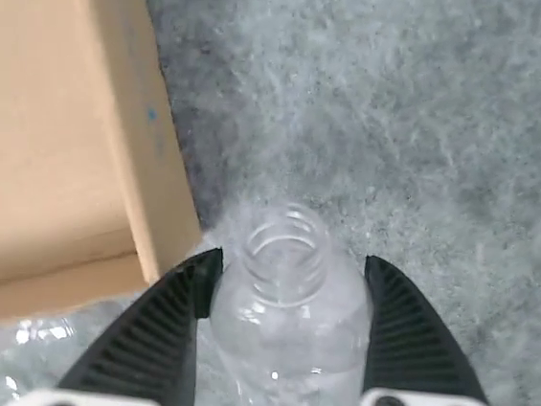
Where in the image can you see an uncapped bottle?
(291, 302)

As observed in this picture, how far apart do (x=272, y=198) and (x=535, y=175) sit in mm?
101

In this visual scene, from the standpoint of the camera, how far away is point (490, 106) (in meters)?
0.162

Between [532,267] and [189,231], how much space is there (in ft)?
0.442

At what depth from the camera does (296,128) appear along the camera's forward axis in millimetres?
167

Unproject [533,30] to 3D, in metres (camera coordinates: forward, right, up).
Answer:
(0.157, 0.096, 0.063)

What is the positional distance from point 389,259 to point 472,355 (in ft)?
0.176

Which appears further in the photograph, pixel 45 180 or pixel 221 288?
pixel 45 180

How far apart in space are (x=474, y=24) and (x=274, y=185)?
0.309ft

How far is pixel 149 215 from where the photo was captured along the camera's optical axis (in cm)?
12.0

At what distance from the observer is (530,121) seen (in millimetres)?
162

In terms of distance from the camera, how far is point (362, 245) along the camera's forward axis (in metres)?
0.174

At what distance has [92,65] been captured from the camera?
109 millimetres

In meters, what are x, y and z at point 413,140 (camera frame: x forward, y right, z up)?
(0.166, 0.055, 0.024)

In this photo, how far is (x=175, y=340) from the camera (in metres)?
0.098

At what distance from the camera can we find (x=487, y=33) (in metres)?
0.158

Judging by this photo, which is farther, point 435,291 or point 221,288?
point 435,291

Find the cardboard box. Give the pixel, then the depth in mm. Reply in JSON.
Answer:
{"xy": [61, 110], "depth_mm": 177}
